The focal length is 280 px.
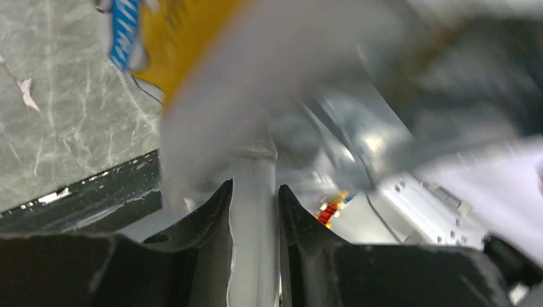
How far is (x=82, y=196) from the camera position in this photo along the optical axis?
34.9 cm

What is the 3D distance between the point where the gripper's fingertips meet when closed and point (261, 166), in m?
0.012

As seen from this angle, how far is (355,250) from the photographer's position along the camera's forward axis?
0.108ft

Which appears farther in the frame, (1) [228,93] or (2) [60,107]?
(2) [60,107]

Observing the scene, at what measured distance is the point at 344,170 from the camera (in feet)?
0.553

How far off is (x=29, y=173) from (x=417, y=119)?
0.373 m

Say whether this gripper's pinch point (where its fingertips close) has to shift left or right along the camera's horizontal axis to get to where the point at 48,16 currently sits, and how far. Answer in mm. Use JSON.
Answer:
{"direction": "left", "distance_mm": 176}

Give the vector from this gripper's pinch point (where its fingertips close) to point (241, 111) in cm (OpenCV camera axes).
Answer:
(-1.1, -4.2, 0.9)

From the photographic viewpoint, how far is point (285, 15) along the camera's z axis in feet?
0.444

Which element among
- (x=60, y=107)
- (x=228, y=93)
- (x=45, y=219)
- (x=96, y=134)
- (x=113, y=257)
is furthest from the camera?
(x=45, y=219)

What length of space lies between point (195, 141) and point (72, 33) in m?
0.184

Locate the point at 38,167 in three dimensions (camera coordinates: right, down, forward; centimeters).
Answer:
(-25.0, 1.4, 29.5)

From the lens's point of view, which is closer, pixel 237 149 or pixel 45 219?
pixel 237 149

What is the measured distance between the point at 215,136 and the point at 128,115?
214 millimetres

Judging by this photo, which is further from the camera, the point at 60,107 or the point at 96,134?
the point at 96,134

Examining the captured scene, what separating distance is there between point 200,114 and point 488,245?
0.417m

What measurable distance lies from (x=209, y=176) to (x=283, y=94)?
64mm

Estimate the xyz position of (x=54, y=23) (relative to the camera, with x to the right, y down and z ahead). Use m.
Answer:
(-0.181, -0.110, 0.229)

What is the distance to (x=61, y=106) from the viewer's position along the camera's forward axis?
27.1cm

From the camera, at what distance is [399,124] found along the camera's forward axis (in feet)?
0.566

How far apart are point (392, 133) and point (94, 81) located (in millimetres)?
280

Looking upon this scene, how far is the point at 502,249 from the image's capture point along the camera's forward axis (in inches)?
14.15

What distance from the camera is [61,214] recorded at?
1.136 ft

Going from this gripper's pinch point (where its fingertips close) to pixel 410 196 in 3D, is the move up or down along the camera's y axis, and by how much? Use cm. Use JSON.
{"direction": "down", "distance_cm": 4.2}

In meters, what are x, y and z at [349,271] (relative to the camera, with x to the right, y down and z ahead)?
(0.009, 0.013, 0.031)

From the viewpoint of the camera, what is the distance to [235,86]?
0.502 feet

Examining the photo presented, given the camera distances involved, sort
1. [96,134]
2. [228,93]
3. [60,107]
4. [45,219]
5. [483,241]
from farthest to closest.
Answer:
[483,241], [45,219], [96,134], [60,107], [228,93]
